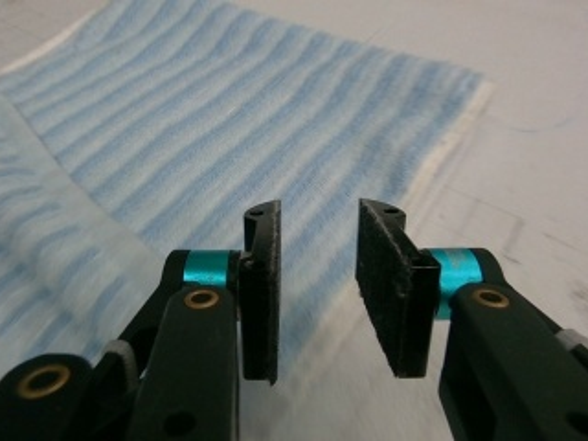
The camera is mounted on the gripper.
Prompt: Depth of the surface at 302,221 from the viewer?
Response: Approximately 17.4 cm.

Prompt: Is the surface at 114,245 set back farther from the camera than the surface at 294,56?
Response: No.

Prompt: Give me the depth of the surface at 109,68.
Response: Approximately 25.4 cm.

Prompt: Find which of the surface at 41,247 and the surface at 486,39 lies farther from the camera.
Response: The surface at 486,39.

